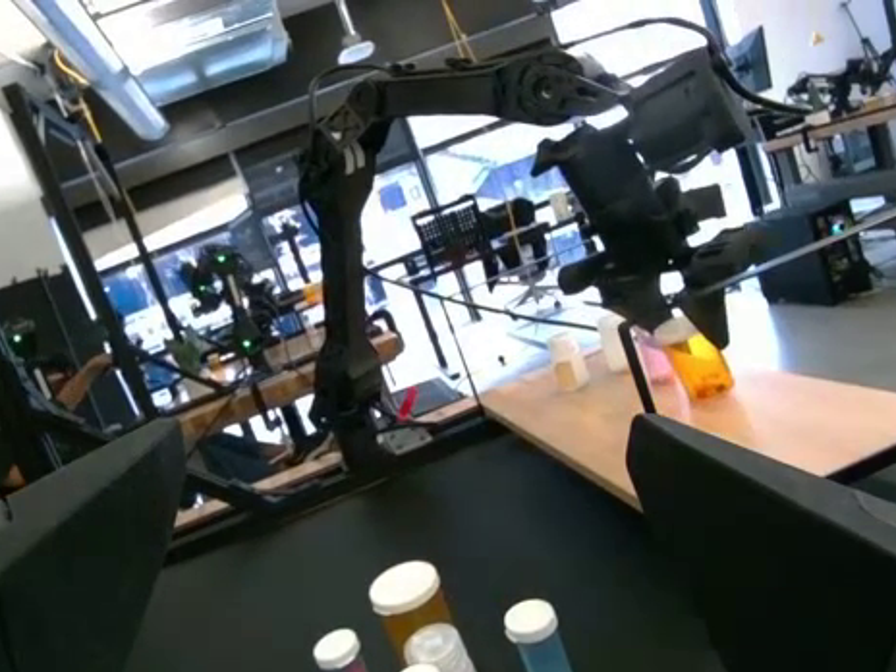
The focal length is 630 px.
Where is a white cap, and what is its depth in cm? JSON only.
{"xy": [530, 620], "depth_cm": 31.8}
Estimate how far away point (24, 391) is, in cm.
69.6
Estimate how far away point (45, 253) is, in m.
3.547
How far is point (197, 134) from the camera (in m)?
3.811
